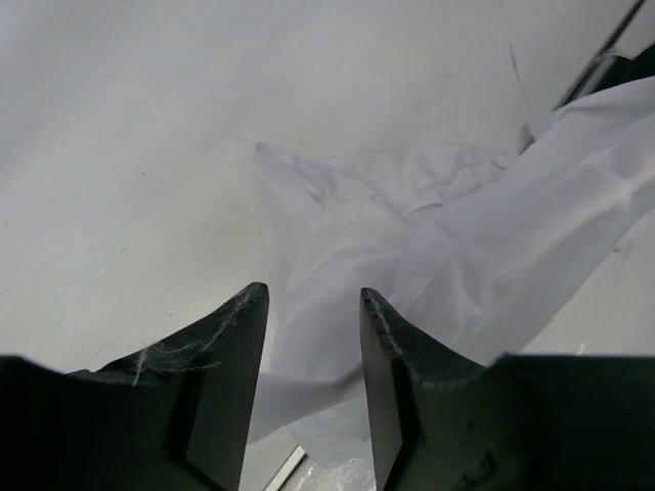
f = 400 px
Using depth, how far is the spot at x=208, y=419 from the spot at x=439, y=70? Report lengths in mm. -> roughly 465 millimetres
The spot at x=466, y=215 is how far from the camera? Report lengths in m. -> roughly 0.41 metres
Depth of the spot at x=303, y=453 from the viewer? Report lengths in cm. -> roughly 35 centimetres
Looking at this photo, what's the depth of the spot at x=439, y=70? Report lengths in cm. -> roughly 45 centimetres
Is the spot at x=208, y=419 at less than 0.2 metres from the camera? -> yes
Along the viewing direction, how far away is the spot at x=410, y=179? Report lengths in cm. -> roughly 42 centimetres
